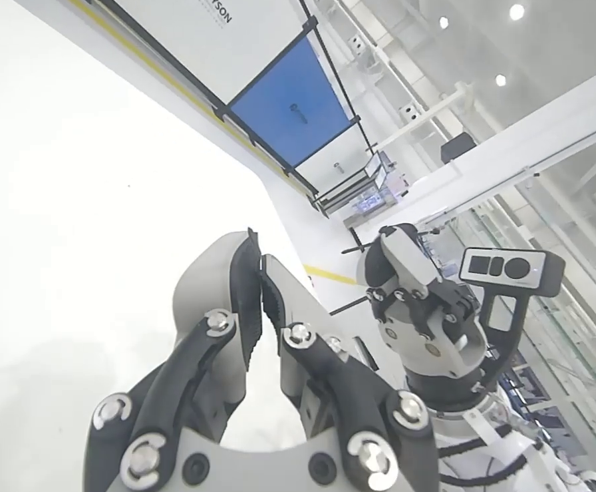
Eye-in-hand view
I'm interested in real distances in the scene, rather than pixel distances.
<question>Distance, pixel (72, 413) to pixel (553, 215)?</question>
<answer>approx. 452.9 cm</answer>
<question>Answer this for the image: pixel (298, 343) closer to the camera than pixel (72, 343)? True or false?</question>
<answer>true</answer>
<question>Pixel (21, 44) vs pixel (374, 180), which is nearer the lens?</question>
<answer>pixel (21, 44)</answer>
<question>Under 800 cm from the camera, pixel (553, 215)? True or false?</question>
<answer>true</answer>
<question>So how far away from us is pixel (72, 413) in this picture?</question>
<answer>approx. 16.2 cm</answer>
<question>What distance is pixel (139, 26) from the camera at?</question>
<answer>approx. 136.9 cm</answer>
